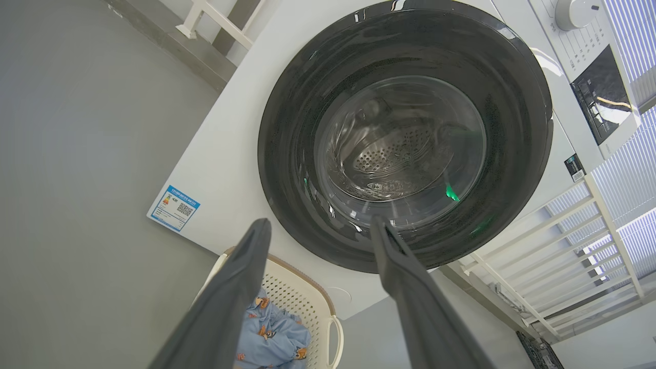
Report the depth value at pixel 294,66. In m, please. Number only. 0.337
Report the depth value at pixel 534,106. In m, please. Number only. 0.360
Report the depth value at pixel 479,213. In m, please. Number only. 0.462
